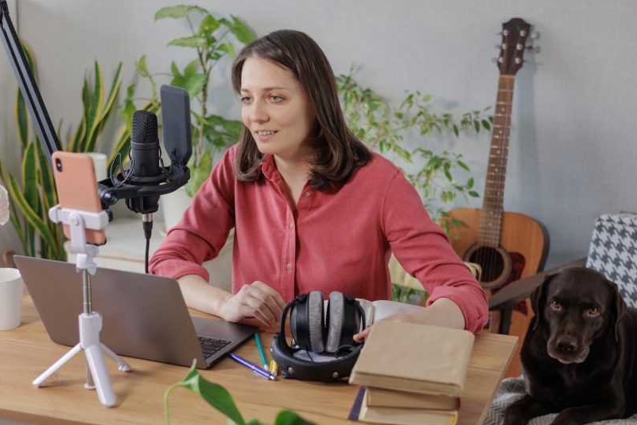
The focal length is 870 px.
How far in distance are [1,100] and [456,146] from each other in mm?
1885

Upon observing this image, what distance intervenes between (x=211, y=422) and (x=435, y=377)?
0.34 meters

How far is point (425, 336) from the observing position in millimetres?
1376

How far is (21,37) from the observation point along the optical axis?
3663 millimetres

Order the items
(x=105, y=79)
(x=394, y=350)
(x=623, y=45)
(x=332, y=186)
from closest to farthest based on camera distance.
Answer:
(x=394, y=350) < (x=332, y=186) < (x=623, y=45) < (x=105, y=79)

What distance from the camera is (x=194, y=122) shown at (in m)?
3.51

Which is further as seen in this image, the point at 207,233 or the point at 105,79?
the point at 105,79

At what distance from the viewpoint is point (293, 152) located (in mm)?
1913

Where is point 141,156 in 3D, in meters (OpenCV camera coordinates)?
(-0.31, -0.10, 1.53)

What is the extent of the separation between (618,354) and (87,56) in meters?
2.51

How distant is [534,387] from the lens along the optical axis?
2.17m

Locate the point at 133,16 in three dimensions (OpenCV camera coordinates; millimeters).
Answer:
(-762, -806, 3564)

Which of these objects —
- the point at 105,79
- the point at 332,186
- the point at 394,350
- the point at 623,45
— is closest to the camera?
the point at 394,350

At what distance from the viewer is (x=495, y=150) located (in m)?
3.13

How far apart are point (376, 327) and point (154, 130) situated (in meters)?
0.53

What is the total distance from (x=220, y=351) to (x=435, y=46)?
199 cm

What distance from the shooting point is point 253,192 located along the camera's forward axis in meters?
2.03

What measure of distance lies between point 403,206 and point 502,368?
1.54 feet

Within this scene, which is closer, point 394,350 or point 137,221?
point 394,350

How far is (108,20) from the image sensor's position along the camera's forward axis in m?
3.59

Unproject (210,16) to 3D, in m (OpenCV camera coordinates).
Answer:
(-0.41, -0.73, 3.25)

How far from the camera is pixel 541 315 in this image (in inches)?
84.3

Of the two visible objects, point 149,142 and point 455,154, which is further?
point 455,154
